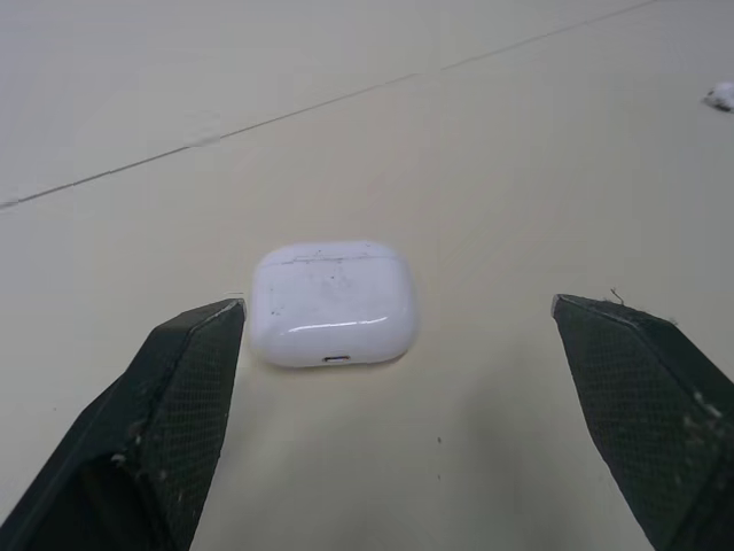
camera to the case near <333, 303> distance pls
Answer:
138 millimeters
Tell me the distance from the viewpoint to pixel <432, 336>.
Answer:
156 millimeters
How far back from the lens is pixel <418, 295>?
Answer:
169 millimeters
The case near <333, 303> is how far from pixel <407, 397>?
Answer:
37 millimeters
Which lies at the greater depth: pixel <302, 358> or pixel <166, 325>?
Answer:
Pixel <302, 358>
What distance separates pixel <390, 380> from the camera?
Answer:
145 millimeters
Range to pixel <407, 397>?
Answer:
140 millimeters
What is the distance between the camera and pixel <311, 386>?
Answer:
142 millimeters
